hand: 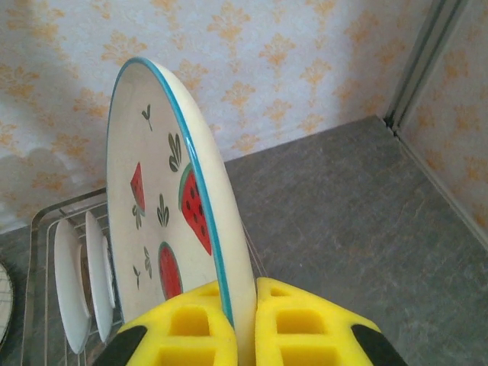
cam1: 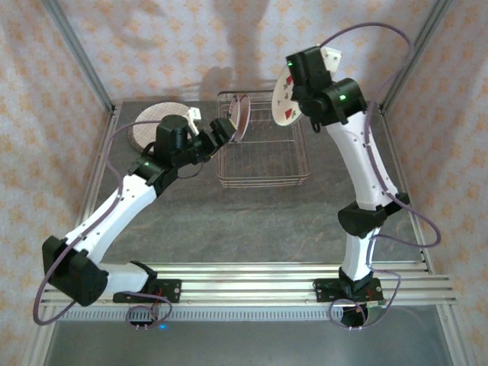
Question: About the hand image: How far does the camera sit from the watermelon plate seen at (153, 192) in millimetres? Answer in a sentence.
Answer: The depth is 178 mm.

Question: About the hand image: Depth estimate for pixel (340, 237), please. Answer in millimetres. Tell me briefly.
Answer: 518 mm or so.

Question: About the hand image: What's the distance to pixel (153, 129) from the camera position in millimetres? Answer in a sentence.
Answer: I'd estimate 158 mm.

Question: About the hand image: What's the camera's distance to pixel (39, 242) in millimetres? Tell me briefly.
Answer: Somewhere near 563 mm.

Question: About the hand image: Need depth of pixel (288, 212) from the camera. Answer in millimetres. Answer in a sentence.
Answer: Its depth is about 552 mm.

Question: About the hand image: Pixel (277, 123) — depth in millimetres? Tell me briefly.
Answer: Estimated at 588 mm.

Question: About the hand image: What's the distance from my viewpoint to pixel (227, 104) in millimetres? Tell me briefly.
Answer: Looks like 514 mm.

